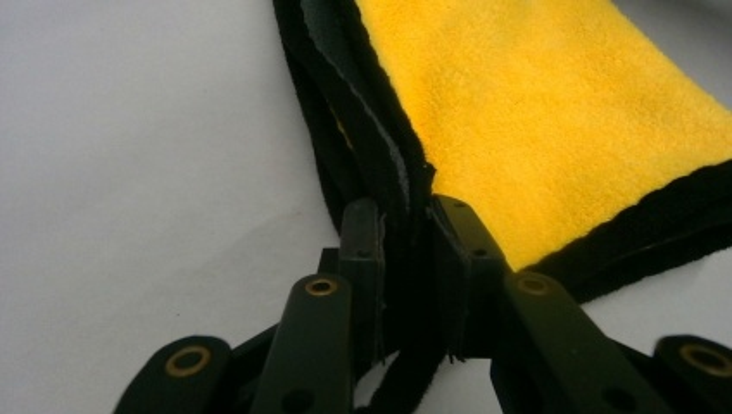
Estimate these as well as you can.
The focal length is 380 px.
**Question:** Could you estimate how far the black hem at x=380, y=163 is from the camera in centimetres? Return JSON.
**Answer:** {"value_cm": 11.0}

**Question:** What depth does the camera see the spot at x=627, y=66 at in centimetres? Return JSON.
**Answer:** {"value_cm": 15.5}

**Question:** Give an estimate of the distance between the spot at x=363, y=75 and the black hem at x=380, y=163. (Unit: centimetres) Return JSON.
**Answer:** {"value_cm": 4.5}

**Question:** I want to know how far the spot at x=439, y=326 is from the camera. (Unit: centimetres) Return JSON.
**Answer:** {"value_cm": 9.5}

